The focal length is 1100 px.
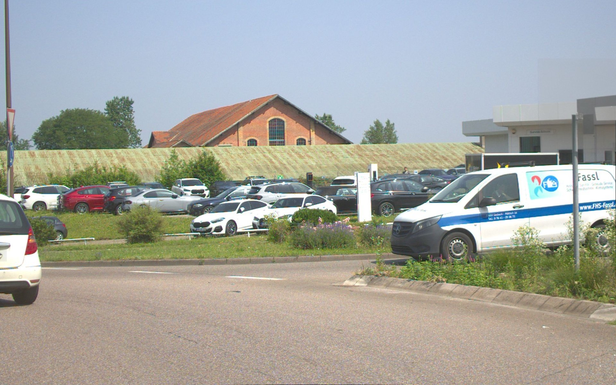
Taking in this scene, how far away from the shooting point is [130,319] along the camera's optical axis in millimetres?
12906

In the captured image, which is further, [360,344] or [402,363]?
[360,344]

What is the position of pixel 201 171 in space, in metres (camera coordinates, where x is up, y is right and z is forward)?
(1.20, -7.55, 79.64)

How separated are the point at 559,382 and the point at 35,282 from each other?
7652mm

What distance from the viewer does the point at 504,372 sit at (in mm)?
9093

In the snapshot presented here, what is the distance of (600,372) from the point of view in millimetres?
9079

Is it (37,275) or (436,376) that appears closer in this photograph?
(436,376)

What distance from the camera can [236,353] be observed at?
10.0 m

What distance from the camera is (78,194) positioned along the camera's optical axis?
60.8 m

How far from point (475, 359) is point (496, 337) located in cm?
132

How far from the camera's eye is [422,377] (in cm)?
887

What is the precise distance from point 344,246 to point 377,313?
40.4ft

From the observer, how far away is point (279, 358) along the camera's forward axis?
32.2ft

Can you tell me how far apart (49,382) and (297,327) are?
3.98 m

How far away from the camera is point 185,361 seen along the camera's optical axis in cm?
961

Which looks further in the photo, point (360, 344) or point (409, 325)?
point (409, 325)

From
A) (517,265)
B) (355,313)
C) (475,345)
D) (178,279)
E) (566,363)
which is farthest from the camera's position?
(178,279)

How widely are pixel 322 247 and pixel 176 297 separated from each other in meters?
10.3

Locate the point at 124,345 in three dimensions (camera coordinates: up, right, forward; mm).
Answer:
(-1501, -1750, 10567)

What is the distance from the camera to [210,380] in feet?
28.2

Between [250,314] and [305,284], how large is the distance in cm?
444

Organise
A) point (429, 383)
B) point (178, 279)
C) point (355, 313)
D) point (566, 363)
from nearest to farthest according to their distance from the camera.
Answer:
point (429, 383), point (566, 363), point (355, 313), point (178, 279)

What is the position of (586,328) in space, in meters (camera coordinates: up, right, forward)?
(-1.49, 3.00, 11.75)
